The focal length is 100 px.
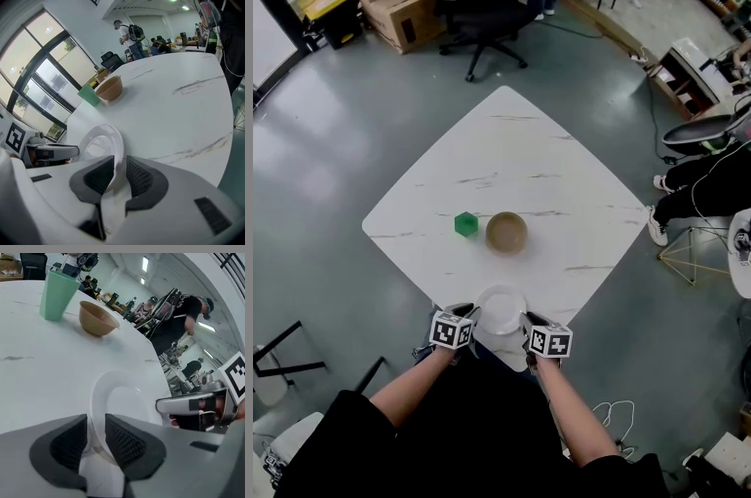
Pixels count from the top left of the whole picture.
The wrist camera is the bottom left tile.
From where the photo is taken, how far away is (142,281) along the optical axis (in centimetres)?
339.2

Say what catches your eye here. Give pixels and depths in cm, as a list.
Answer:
- plate (121, 396): 17.0 cm

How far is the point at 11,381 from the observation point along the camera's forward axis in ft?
0.206

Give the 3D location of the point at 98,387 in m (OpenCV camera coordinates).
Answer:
(-0.033, 0.018, 0.137)

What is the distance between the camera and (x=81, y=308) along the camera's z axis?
167 mm

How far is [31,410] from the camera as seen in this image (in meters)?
0.069

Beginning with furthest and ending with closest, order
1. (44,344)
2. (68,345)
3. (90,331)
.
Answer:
(90,331) → (68,345) → (44,344)

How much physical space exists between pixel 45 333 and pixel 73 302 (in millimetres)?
260

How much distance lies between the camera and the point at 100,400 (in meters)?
0.129

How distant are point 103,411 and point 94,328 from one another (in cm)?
17.3

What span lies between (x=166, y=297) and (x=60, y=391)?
4.331 ft

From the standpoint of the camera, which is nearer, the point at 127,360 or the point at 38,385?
the point at 38,385

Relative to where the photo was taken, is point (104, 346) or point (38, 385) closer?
point (38, 385)

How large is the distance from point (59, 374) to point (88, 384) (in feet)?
0.147

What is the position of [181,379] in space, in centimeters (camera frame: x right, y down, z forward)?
(69.7, 5.7, 113.7)

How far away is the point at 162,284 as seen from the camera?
3243 millimetres

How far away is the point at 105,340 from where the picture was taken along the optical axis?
252 millimetres

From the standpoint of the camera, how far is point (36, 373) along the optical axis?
0.293 feet
